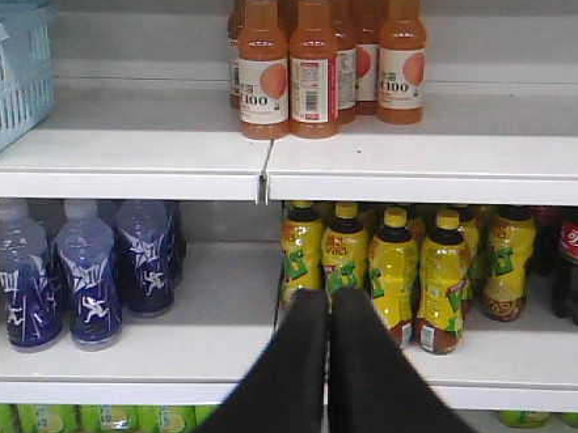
### Which sits in front relative to the camera, the surface at <496, 262> or the surface at <54, 182>?
The surface at <54, 182>.

### Report the depth value at the surface at <250, 215>.
46.3 inches.

### If I'm looking through this camera, how far away is the surface at <389, 272>?
34.1 inches.

### Could you work out the distance between the surface at <54, 182> and the surface at <496, 262>?
23.7 inches.

### Of the surface at <15, 18> and the surface at <329, 381>, which lies nearer to the camera?
The surface at <329, 381>.

### Roughly how far is the surface at <15, 18> from the surface at <250, 215> in the actual scene?
20.6 inches.

### depth of the surface at <223, 196>
29.9 inches.

### Q: distance between the surface at <223, 196> and the surface at <329, 381>?
26.0 inches.

